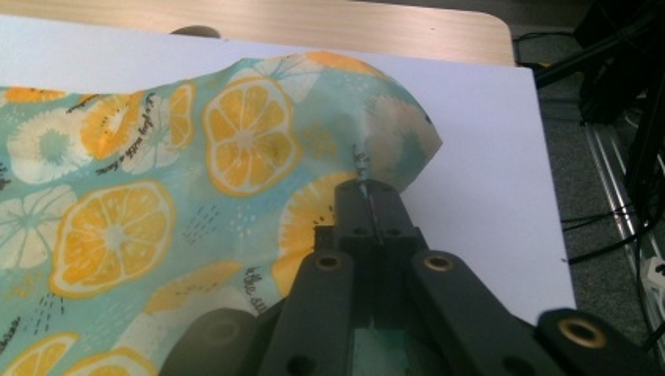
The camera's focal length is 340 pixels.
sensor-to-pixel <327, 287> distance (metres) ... 0.065
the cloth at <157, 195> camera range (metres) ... 0.150
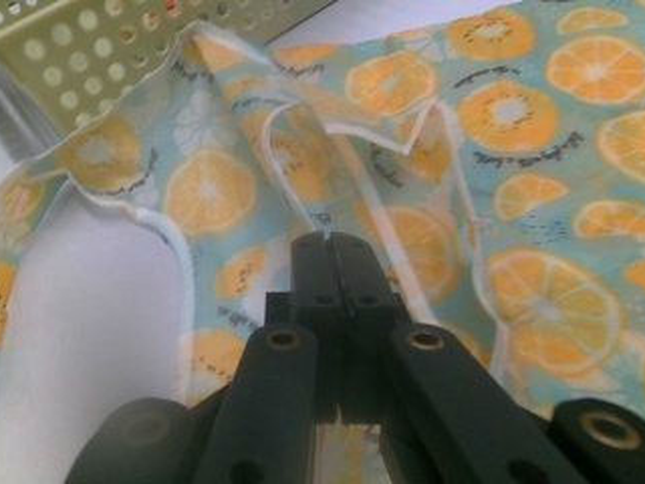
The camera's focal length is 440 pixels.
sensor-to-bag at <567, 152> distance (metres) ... 0.202
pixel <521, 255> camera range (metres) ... 0.177
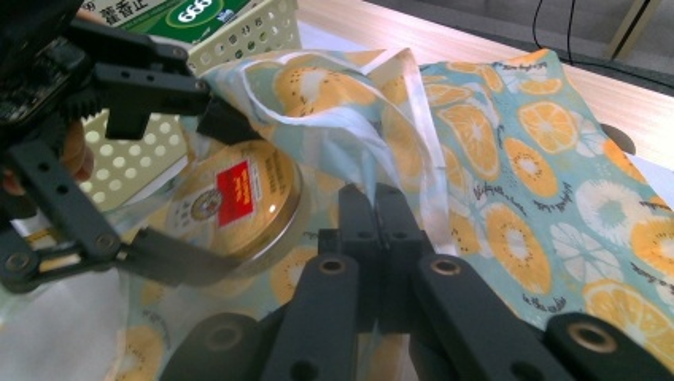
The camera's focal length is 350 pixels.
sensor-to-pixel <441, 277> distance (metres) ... 0.068
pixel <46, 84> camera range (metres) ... 0.132
